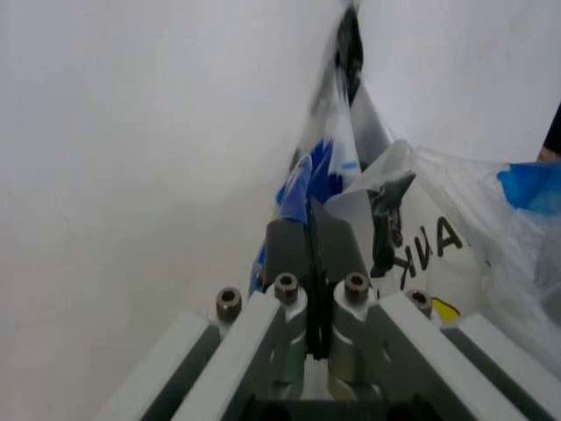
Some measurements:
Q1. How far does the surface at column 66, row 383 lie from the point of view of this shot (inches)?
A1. 19.0 in.

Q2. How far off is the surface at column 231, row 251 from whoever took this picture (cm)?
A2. Somewhere near 48.2 cm.

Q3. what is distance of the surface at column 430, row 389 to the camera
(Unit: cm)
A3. That's 6.0 cm.

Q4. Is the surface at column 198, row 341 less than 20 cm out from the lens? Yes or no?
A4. Yes.

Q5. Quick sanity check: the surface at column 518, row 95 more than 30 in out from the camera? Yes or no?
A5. No.

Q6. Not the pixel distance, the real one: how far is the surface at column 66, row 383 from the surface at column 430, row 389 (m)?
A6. I get 0.609 m.

